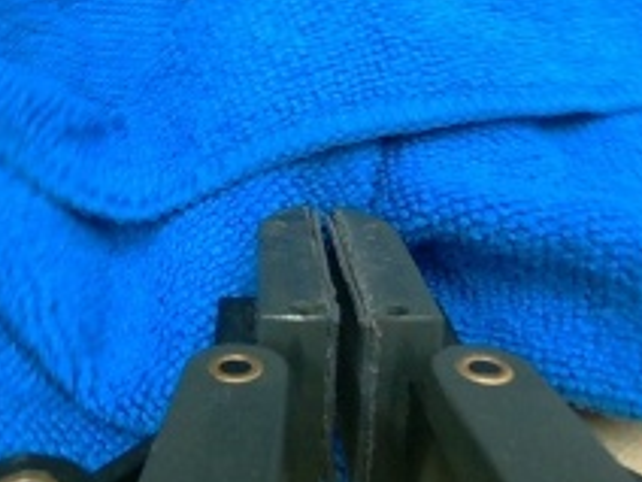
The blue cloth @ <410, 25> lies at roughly 10.1 centimetres from the camera.
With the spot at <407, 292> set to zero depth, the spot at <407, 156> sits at 2.1 centimetres.
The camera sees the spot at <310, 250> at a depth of 8.3 centimetres.
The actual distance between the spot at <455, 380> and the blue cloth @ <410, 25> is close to 5.8 centimetres.
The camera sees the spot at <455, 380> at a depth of 6.6 centimetres.
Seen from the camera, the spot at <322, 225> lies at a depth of 9.1 centimetres.
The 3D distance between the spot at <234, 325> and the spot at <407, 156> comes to 3.6 centimetres.
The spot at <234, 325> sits 7.9 centimetres from the camera.
